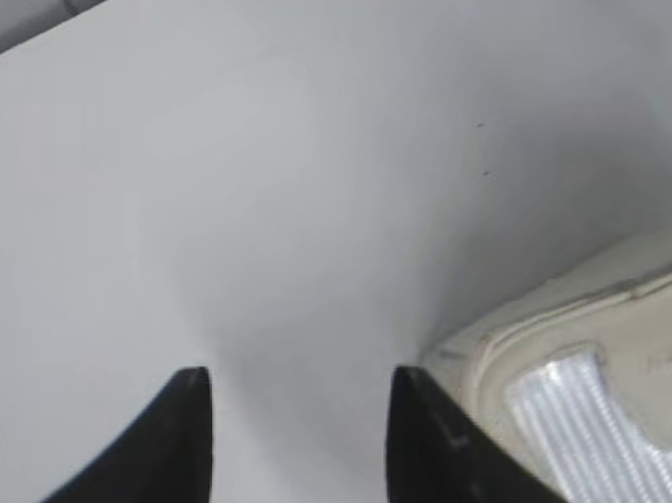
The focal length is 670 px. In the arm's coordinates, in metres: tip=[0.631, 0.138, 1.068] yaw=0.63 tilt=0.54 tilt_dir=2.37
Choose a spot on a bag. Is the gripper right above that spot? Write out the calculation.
Bag: at (605, 380)
Going straight down, the gripper lands at: (335, 373)
Error right in the picture ≈ 0.106 m
Error up in the picture ≈ 0.004 m
Picture right, in the arm's axes = (cos(yaw), sin(yaw)) = (cos(0.63), sin(0.63)) = (0.808, 0.589)
Picture up, in the arm's axes = (-sin(yaw), cos(yaw)) = (-0.589, 0.808)
Move = error right × picture right + error up × picture up = 0.106 × (0.808, 0.589) + 0.004 × (-0.589, 0.808) = (0.083, 0.066) m
Target = tip + move = (0.631, 0.138) + (0.083, 0.066) = (0.714, 0.204) m
Distance to move = √(0.083² + 0.066²) = 0.106 m
Lined up (within 0.02 m)? 0.106 ≥ 0.02, so no
